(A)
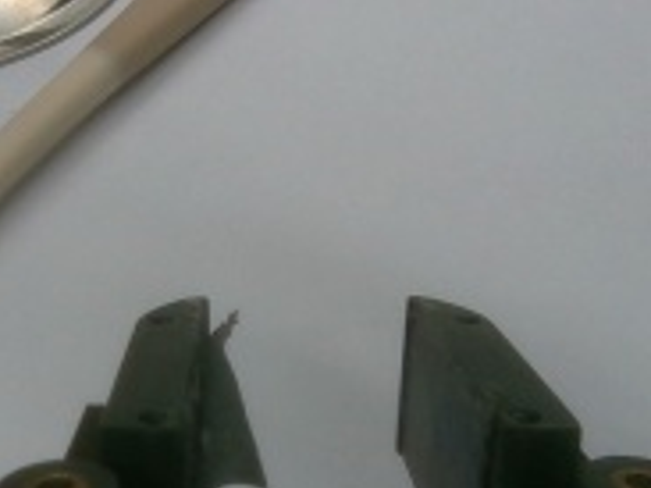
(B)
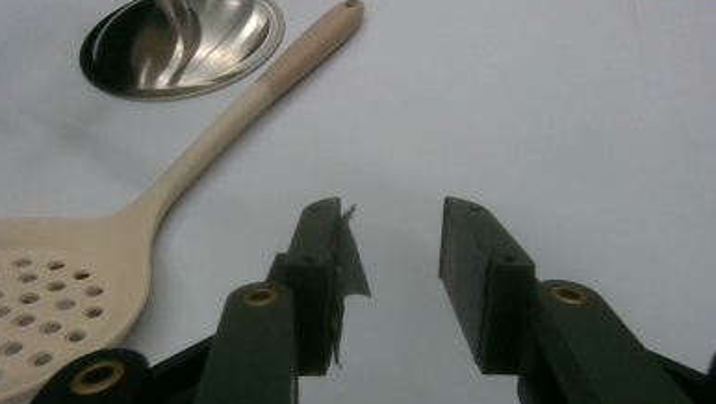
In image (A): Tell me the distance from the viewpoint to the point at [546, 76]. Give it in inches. 10.4 inches
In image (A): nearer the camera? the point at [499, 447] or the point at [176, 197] the point at [499, 447]
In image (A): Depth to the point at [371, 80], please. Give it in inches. 10.2 inches
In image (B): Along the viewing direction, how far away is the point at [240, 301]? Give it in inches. 2.8 inches
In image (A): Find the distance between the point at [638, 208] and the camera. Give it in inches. 9.1 inches
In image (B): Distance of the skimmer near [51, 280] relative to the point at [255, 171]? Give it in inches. 4.1 inches
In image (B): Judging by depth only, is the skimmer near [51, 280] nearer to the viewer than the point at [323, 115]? yes
